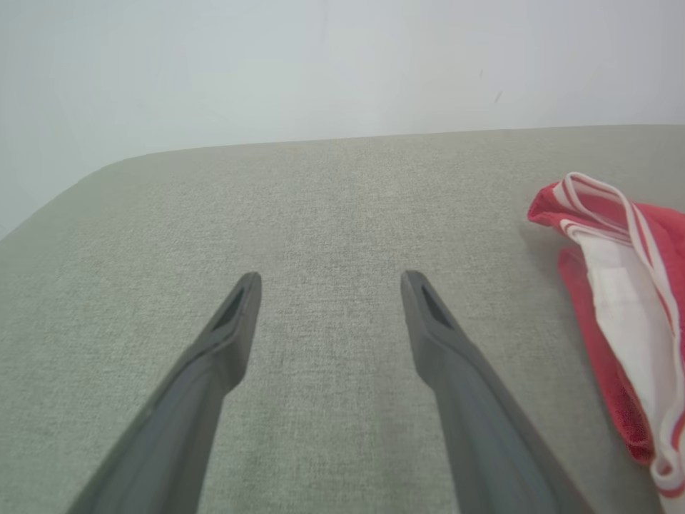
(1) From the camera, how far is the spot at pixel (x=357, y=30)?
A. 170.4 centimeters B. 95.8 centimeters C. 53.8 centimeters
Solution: C
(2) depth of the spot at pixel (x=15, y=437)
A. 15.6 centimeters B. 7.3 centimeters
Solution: A
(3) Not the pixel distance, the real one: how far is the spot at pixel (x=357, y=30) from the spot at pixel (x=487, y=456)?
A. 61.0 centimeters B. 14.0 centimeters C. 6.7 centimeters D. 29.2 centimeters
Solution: A
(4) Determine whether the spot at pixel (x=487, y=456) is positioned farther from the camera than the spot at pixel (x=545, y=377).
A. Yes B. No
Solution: B
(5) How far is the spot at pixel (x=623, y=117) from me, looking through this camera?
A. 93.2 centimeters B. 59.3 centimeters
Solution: B
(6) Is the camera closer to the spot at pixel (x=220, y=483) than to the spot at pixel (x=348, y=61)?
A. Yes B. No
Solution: A
